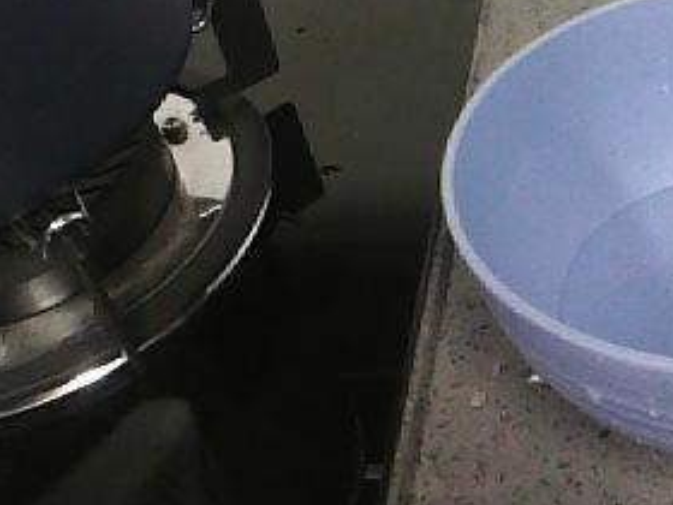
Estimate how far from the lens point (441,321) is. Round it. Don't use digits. Thirty-six centimetres
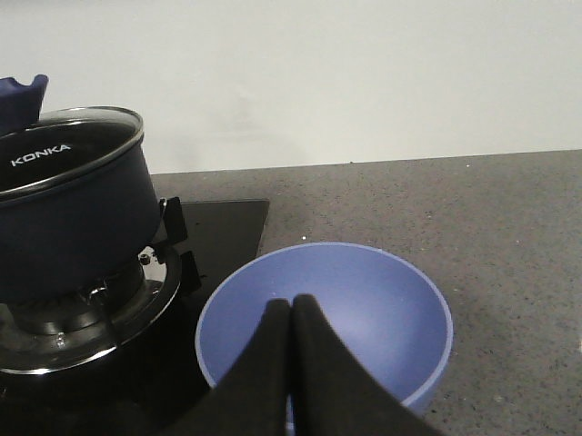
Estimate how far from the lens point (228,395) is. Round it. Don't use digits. Seven centimetres
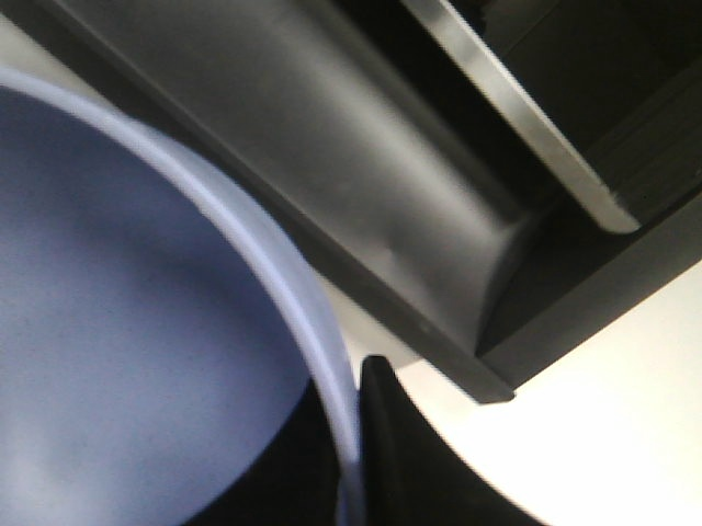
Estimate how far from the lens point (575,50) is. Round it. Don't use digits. Twenty-nine centimetres
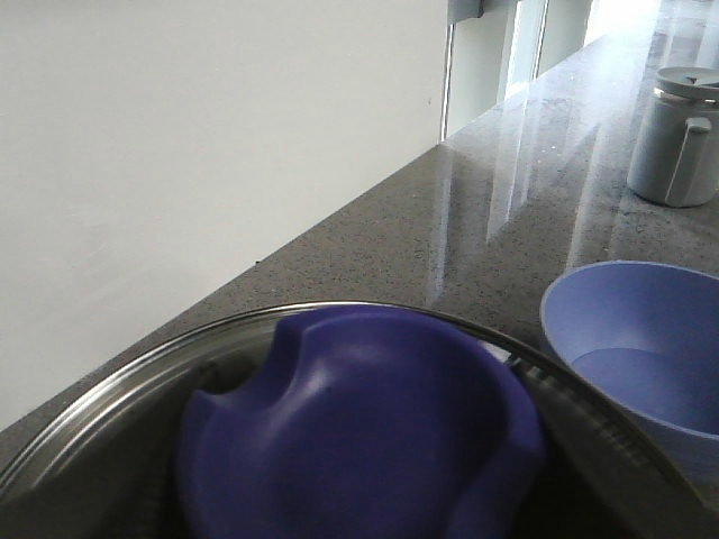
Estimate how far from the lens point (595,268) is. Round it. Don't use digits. Thirty-seven centimetres
